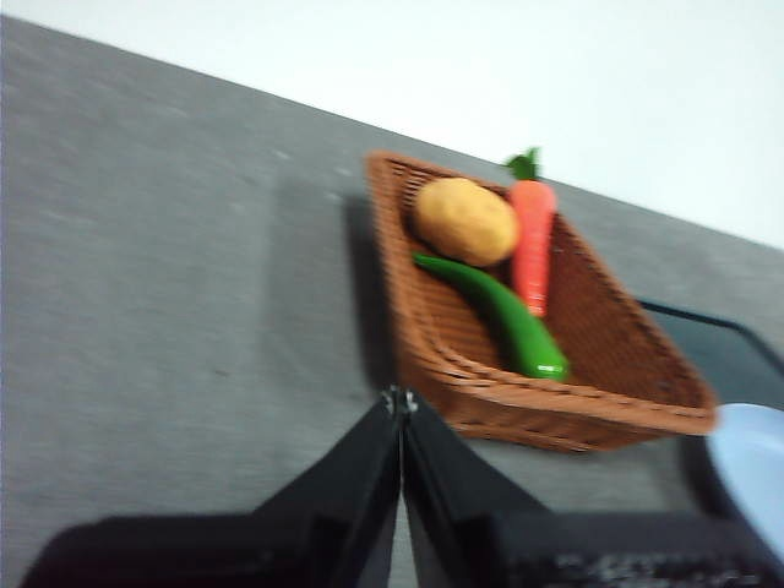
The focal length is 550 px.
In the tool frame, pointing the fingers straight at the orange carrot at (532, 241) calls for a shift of 10.8 centimetres to the right and 4.8 centimetres down.
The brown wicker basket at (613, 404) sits 27.8 centimetres from the camera.
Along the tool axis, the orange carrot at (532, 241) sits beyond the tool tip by 33.1 centimetres.
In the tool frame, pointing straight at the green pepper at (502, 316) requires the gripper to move down.
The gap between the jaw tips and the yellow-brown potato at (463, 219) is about 33.1 centimetres.
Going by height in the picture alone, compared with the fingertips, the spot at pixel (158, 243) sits higher.
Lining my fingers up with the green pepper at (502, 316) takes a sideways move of 6.9 centimetres to the right.
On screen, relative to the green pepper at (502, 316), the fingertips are lower.
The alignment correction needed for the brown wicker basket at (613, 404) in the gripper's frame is 10.6 centimetres to the right and 7.7 centimetres down.
